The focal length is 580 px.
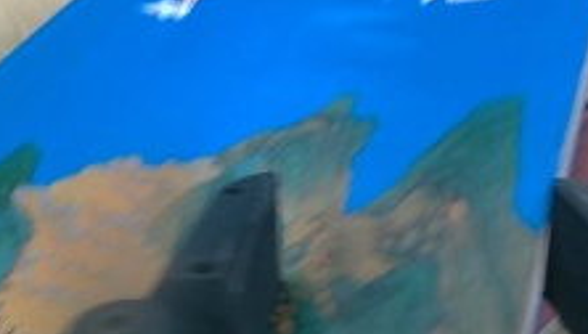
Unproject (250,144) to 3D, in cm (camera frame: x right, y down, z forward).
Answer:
(-1.1, -0.6, 15.0)

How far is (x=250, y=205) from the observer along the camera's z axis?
0.091m

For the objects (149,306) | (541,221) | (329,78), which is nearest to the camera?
(149,306)

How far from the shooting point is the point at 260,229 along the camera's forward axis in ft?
0.283

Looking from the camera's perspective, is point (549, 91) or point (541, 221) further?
point (549, 91)

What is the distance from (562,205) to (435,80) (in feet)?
0.210

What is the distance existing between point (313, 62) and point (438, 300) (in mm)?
98

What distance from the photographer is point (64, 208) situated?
5.96 inches

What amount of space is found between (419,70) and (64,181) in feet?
0.329

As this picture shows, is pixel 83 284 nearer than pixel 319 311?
No

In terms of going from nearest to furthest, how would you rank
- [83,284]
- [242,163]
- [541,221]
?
[541,221], [83,284], [242,163]

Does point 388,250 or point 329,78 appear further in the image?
point 329,78

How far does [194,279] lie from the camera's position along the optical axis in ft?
0.239

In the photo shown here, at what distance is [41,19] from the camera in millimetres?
425

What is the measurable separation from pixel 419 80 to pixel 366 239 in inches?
2.32

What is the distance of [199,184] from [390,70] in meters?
0.060

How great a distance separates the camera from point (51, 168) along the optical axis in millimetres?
171

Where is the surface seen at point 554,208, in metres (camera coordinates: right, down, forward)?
(0.043, 0.007, 0.091)

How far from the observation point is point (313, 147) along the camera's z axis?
0.139m

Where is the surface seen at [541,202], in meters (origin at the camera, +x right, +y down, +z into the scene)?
(0.043, 0.006, 0.095)

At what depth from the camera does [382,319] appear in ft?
0.296

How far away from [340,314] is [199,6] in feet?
0.482

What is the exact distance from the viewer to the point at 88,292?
0.388ft
